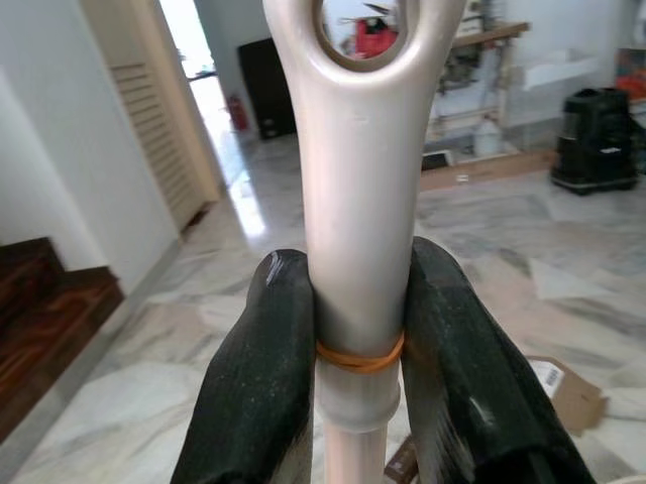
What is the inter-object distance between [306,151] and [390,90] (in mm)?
17

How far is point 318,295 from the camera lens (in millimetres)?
82

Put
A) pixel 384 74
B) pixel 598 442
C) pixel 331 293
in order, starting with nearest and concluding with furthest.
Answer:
pixel 384 74
pixel 331 293
pixel 598 442

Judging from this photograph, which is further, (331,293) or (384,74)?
(331,293)

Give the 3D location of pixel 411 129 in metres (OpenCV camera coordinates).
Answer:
(0.014, -0.018, 0.066)

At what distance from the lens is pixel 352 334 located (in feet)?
0.269

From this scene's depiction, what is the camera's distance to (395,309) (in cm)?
8.1

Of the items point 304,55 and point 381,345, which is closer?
point 304,55

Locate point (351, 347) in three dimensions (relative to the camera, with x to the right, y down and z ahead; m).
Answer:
(0.006, 0.022, 0.084)

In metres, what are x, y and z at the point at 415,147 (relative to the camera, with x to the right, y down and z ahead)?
(0.015, -0.016, 0.069)

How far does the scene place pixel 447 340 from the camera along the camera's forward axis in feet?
0.209

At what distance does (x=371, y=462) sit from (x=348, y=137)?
0.097 meters

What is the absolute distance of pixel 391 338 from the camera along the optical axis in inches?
3.34

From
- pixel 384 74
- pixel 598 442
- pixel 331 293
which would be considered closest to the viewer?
pixel 384 74

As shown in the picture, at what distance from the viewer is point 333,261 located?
0.250 feet

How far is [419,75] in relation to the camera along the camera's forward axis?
2.44 inches

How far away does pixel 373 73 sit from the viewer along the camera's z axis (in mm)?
61

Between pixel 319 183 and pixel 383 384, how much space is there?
0.049m

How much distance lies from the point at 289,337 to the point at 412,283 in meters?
0.028

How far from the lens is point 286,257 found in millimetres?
88

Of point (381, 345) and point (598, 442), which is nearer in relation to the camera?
point (381, 345)
